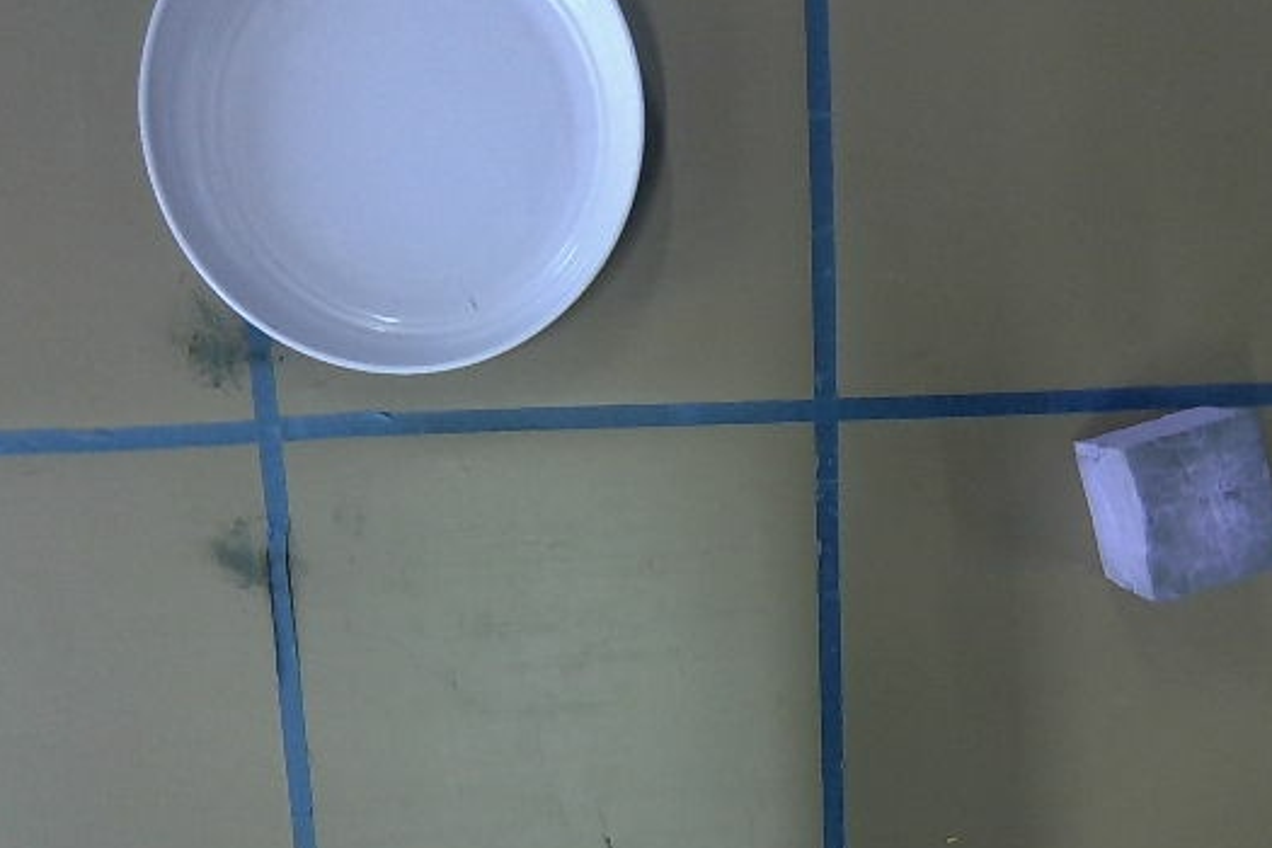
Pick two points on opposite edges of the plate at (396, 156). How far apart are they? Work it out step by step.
Real size ≈ 19.4 cm
Opposite edges: (149, 173), (638, 173)
Apparent size = 638 - 149 = 489 px
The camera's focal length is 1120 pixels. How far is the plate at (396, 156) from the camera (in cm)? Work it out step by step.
Distance = focal length · real size / apparent size = 1120 · 19.4 / 489 = 44.4 cm
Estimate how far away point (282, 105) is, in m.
0.461
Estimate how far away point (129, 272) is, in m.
0.475
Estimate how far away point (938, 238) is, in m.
0.479
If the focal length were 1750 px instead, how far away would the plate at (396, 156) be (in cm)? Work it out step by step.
Distance = focal length · real size / apparent size = 1750 · 19.4 / 489 = 69.4 cm
